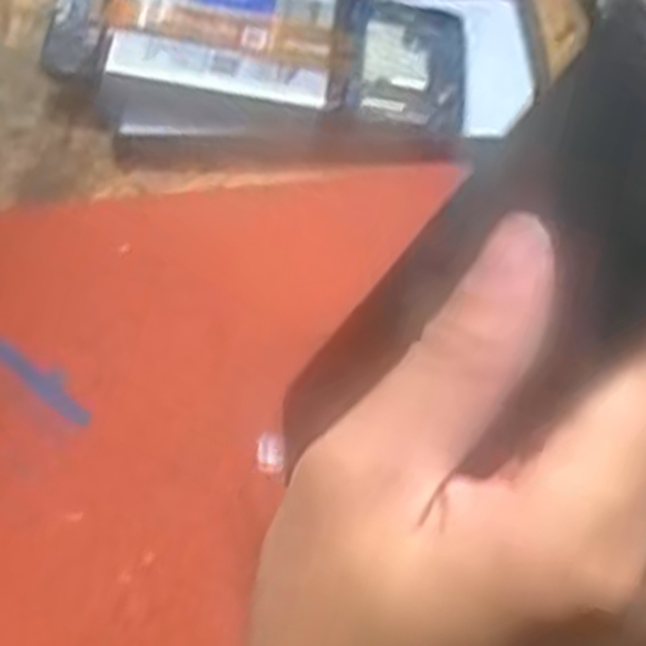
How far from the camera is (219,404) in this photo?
0.387 m

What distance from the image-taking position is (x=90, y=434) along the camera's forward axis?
37.6 centimetres

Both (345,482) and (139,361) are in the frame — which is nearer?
(345,482)

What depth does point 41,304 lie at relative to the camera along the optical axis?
402 millimetres

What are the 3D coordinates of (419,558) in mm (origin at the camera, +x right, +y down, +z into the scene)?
(18, 43, 217)

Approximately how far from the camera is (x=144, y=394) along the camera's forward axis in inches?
15.26

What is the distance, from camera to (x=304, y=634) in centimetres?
22.6

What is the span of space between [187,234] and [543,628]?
10.09 inches

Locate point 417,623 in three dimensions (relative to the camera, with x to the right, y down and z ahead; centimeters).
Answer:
(1.7, 5.4, 21.2)

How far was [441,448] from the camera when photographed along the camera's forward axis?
229mm

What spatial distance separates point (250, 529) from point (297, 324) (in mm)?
79

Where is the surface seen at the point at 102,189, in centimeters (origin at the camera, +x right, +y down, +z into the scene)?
(-8.2, -5.0, 43.8)

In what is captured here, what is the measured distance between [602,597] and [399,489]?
1.75 inches

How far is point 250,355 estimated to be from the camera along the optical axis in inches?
15.67

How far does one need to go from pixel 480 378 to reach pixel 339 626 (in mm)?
55

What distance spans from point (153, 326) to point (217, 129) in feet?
0.288

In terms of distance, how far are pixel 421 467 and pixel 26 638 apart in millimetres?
168

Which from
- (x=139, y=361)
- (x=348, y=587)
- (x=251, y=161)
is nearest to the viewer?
(x=348, y=587)

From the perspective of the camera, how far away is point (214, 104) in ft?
1.467

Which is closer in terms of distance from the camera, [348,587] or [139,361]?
[348,587]

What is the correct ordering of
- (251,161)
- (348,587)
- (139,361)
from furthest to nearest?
(251,161) → (139,361) → (348,587)

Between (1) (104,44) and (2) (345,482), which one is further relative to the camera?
(1) (104,44)

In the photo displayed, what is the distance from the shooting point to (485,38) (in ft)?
1.632
